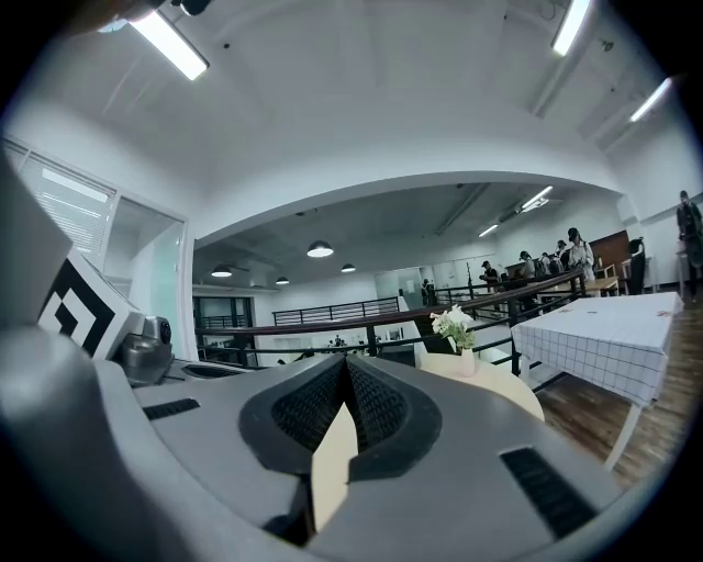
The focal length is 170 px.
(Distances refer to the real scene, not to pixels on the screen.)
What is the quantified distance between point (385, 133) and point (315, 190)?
0.970 metres

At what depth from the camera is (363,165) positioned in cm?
136.7

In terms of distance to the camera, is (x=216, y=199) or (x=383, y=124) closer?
(x=383, y=124)

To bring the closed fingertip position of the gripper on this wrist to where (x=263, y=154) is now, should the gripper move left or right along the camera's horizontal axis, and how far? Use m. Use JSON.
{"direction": "left", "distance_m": 1.035}

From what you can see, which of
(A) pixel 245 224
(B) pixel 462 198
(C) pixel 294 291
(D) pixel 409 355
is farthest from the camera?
(C) pixel 294 291

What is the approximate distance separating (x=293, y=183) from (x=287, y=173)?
0.187m

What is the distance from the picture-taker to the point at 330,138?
1488mm

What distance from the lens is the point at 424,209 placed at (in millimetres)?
4303

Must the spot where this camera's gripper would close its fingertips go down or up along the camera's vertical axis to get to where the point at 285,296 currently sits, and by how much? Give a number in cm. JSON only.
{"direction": "down", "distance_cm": 79.6}

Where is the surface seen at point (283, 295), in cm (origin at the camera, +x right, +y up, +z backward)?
(-260.7, -80.5, -651.8)

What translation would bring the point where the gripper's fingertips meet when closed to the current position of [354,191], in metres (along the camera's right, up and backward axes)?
(0.066, 0.826, -1.312)

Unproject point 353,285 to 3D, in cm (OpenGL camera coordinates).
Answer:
(20.6, -37.5, -632.7)

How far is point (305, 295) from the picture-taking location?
21.106 ft

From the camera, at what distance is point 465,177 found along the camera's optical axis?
49.43 inches

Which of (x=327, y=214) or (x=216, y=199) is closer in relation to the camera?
(x=216, y=199)

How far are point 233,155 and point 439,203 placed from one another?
188.59 inches

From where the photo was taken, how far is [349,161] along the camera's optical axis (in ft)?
4.589

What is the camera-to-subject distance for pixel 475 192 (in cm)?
329.4

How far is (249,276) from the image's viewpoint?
469.5cm

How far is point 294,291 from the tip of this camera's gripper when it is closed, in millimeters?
6746

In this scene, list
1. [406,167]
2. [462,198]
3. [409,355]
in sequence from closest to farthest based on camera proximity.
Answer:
[409,355] → [406,167] → [462,198]

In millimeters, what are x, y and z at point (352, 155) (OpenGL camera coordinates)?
(42, 1177, -1408)

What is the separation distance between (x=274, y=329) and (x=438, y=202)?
4813 mm

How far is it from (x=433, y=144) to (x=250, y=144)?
7.410 ft

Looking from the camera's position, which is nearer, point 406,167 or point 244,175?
point 406,167

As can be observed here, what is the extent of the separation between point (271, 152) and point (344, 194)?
1161 millimetres

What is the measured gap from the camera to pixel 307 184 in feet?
4.739
